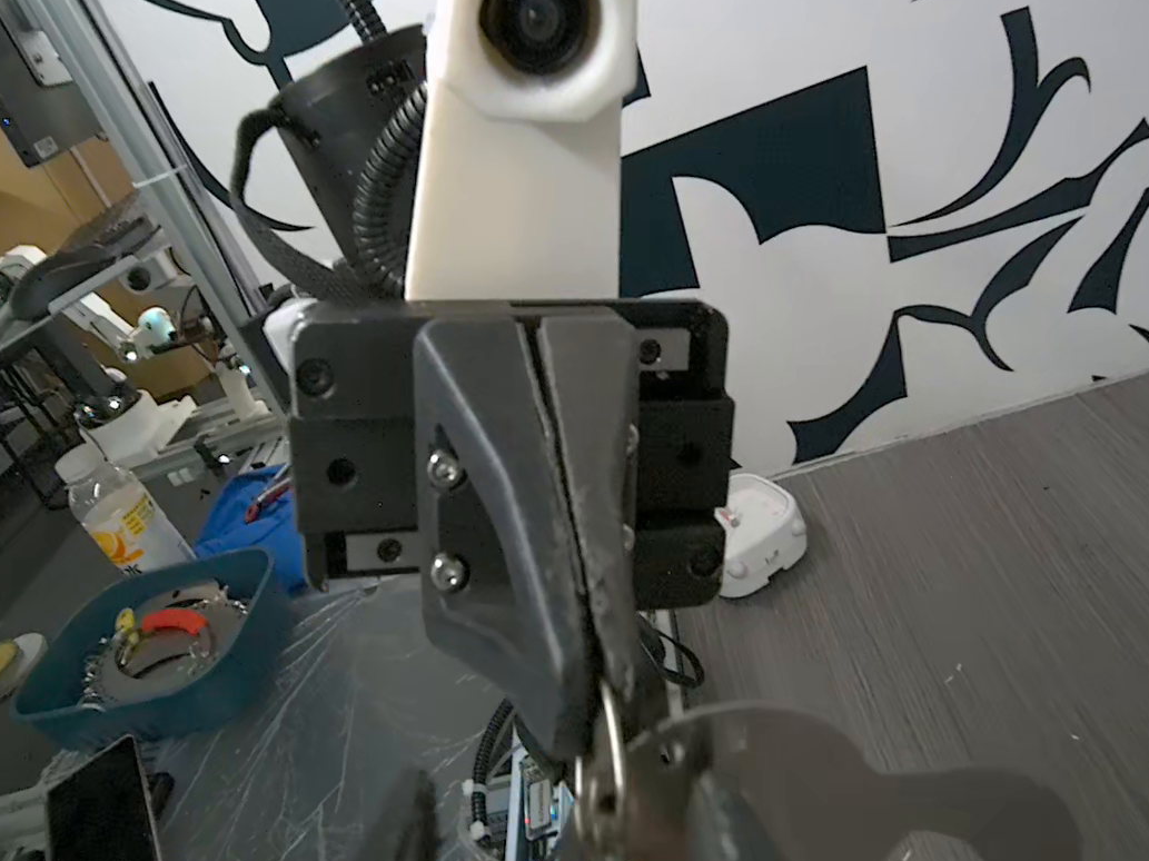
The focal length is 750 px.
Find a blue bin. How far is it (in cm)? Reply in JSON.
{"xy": [231, 686], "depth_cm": 64.7}
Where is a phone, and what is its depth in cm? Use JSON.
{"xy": [98, 811], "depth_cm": 58.6}
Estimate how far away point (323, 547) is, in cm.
17.8
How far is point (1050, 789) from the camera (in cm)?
40.7
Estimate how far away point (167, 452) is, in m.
1.155
